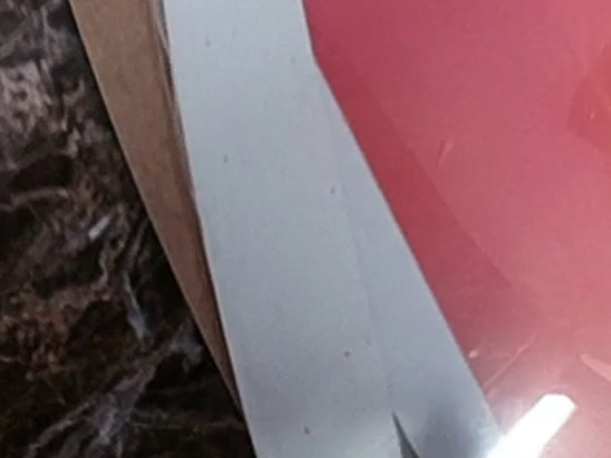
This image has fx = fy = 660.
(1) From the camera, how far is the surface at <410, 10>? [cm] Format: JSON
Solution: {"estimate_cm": 12.1}
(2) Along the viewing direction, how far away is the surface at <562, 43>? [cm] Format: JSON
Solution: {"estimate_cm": 12.9}
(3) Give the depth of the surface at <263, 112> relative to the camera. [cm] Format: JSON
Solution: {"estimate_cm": 11.3}
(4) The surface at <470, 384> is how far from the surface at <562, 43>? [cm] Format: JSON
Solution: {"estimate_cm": 7.4}
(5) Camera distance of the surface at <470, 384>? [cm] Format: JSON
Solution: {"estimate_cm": 11.8}
